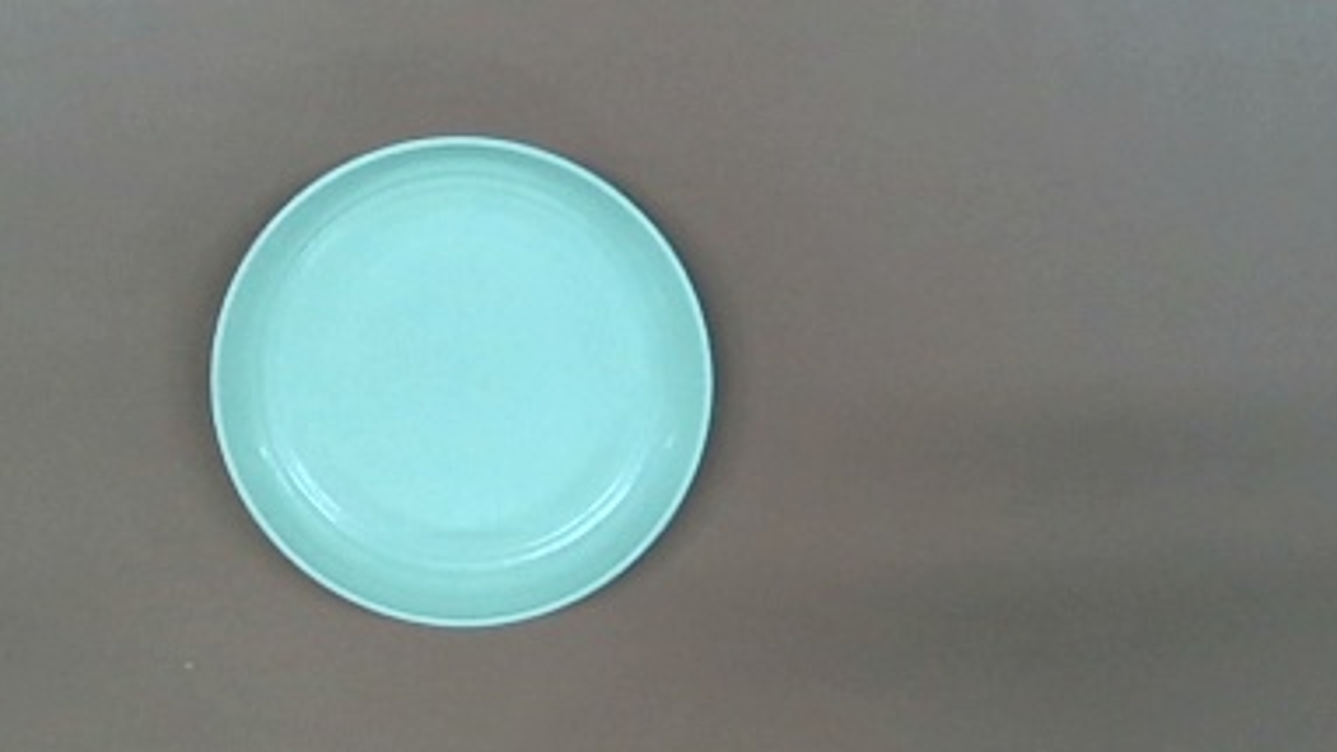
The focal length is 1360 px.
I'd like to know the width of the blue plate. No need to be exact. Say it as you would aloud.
Twenty centimetres.

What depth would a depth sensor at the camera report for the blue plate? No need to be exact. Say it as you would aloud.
Fifty-six centimetres.

